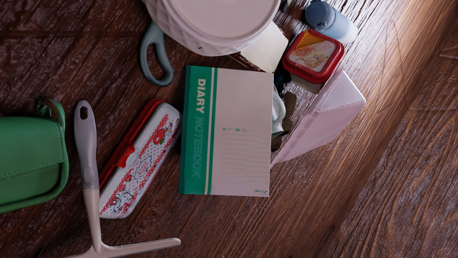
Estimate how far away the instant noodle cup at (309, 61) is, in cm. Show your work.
Endpoints: (326, 35), (295, 84)
Real size: about 13.7 cm
Apparent size = sqrt((326 - 295)^2 + (84 - 35)^2) = 58 px
Focal length: about 330 px
Depth = focal length * real size / apparent size = 330 * 13.7 / 58 = 77.9 cm
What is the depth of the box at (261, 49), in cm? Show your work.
Endpoints: (239, 63), (281, 30)
Real size: about 9.5 cm
Apparent size = sqrt((281 - 239)^2 + (63 - 30)^2) = 53 px
Depth = focal length * real size / apparent size = 330 * 9.5 / 53 = 59.2 cm
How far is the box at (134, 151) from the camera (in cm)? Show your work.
Endpoints: (172, 106), (100, 217)
Real size: about 21.0 cm
Apparent size = sqrt((172 - 100)^2 + (217 - 106)^2) = 132 px
Depth = focal length * real size / apparent size = 330 * 21.0 / 132 = 52.5 cm
